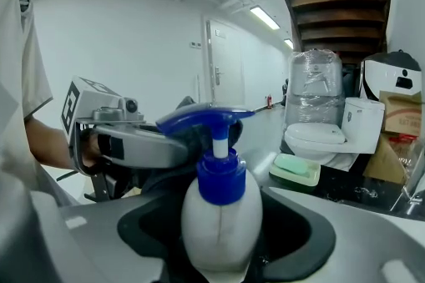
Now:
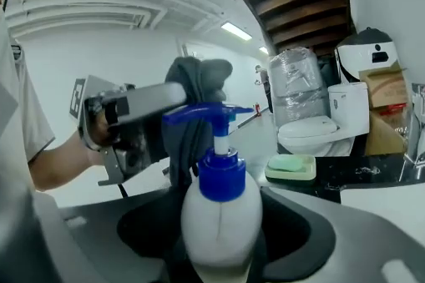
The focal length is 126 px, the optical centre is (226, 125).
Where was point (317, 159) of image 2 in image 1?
[322, 167]
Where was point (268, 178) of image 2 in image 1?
[271, 175]
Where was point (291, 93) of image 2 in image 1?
[308, 94]
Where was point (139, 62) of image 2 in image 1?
[160, 31]
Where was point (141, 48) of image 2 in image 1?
[164, 17]
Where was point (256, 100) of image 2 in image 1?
[270, 92]
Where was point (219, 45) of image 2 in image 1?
[244, 28]
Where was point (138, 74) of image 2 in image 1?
[156, 44]
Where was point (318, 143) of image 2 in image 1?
[323, 150]
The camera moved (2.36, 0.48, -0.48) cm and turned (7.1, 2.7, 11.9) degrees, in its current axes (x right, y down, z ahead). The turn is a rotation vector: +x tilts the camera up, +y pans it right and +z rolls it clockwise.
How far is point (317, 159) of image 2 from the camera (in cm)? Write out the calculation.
Match in image 1: (322, 167)
Lens distortion: too large to triangulate
Estimated depth ≈ 29.1 cm
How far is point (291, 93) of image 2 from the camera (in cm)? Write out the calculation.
Match in image 1: (308, 94)
Lens distortion: too large to triangulate
Estimated depth ≈ 111.5 cm
